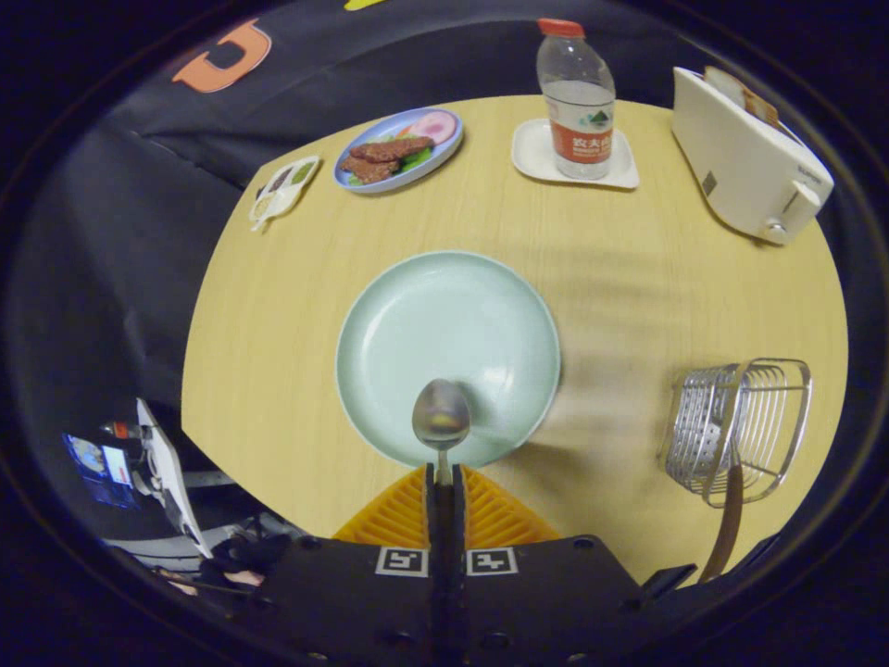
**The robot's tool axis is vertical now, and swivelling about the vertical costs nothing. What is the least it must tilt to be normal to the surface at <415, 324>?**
3 deg

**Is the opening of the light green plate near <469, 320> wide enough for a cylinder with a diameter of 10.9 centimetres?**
yes

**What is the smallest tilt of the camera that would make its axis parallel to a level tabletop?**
67 deg

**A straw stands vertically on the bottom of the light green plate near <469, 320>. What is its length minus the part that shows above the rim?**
2.2 centimetres

